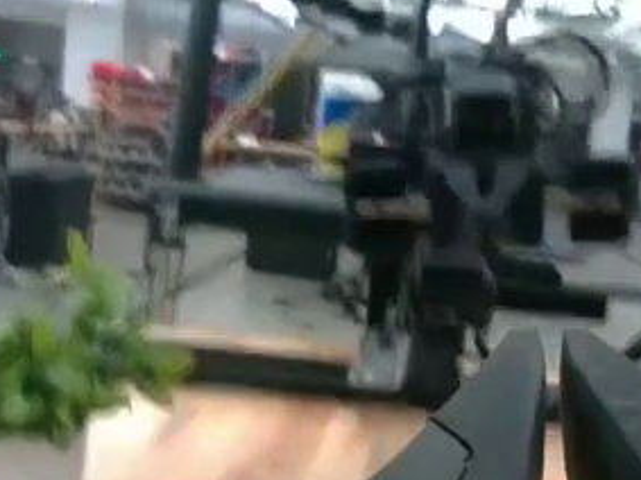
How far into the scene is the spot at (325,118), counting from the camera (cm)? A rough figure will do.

Roughly 148 cm

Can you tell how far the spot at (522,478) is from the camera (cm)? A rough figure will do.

Roughly 6 cm

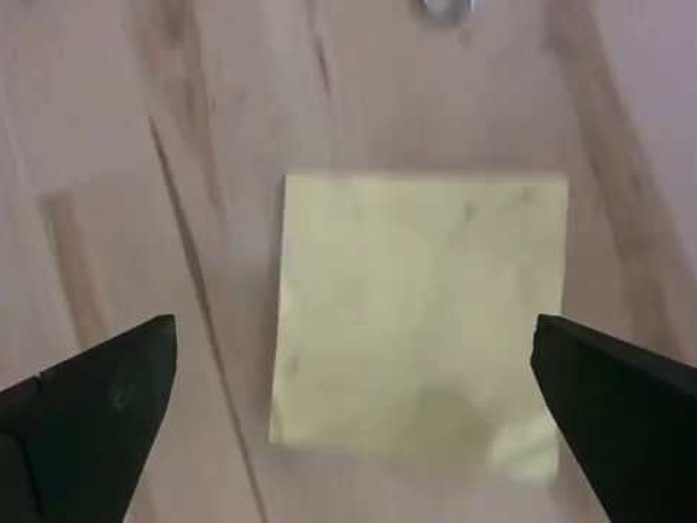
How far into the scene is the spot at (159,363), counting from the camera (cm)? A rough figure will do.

Roughly 9 cm

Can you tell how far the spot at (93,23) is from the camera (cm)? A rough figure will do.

Roughly 14 cm

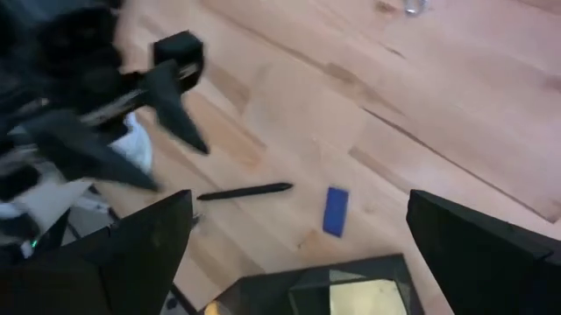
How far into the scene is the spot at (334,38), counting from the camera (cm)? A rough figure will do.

Roughly 27 cm

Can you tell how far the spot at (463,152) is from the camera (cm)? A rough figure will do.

Roughly 23 cm

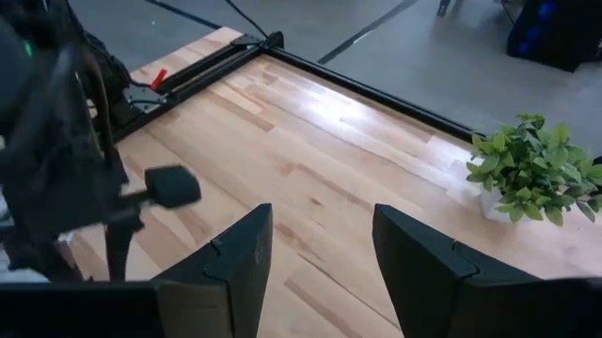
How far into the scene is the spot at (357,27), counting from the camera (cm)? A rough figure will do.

Roughly 268 cm

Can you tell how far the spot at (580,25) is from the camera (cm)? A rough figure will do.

Roughly 206 cm

